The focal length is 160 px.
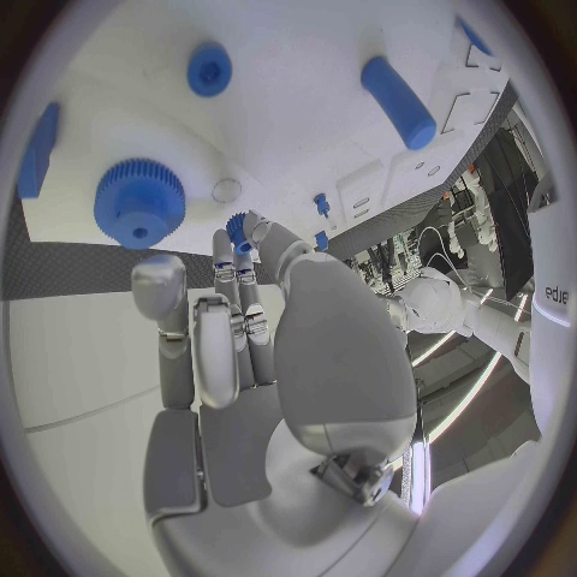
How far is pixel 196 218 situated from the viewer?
0.125 metres

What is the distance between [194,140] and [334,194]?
0.507 feet

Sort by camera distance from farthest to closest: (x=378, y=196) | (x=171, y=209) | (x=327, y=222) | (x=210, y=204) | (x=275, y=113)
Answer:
(x=327, y=222), (x=378, y=196), (x=210, y=204), (x=171, y=209), (x=275, y=113)

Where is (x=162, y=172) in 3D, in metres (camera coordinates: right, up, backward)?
(-0.067, 0.052, -0.068)

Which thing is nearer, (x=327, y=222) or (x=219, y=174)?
(x=219, y=174)

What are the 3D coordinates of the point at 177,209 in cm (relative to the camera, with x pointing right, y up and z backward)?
(-7.0, 4.2, -9.0)

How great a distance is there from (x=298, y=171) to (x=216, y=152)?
0.067 m

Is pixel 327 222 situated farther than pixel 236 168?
Yes

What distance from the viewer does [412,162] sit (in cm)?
13.3

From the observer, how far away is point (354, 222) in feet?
0.893

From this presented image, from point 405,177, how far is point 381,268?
2.234 ft

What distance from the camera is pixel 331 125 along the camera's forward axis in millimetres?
77

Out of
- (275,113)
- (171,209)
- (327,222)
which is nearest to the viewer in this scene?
(275,113)

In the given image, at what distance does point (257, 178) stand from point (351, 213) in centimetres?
16.8

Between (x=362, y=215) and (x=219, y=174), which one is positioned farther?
(x=362, y=215)

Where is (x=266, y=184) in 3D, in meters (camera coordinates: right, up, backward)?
(-0.013, 0.067, -0.122)

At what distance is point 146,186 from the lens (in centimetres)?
6.3

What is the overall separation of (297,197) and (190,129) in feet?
0.381

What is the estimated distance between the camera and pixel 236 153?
0.081 meters

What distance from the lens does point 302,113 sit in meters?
0.067

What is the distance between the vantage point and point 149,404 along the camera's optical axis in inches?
31.46

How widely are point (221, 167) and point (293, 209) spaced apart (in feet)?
0.326

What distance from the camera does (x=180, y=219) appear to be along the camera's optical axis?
9.8 cm
